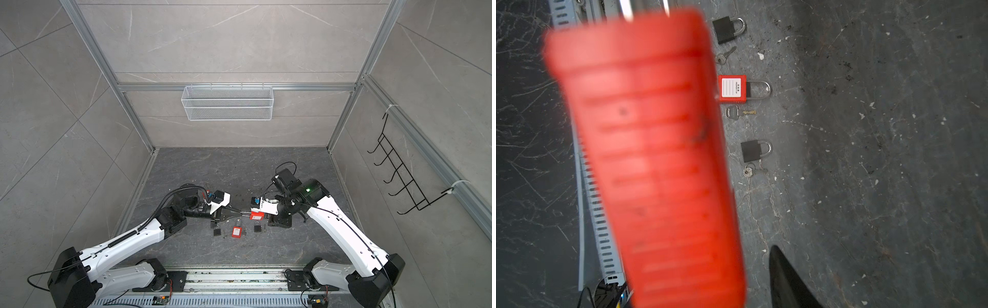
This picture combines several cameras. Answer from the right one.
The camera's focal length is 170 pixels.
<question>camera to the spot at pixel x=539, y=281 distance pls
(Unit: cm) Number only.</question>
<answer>30.6</answer>
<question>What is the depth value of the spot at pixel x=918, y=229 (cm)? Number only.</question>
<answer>31.1</answer>
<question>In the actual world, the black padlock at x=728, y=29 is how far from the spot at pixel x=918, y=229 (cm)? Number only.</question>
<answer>46.5</answer>
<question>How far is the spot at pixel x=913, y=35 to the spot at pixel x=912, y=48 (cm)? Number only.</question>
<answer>1.9</answer>
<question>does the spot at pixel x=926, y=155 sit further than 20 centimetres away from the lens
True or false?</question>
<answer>true</answer>
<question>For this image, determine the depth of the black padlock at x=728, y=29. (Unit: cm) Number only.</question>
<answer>27.8</answer>
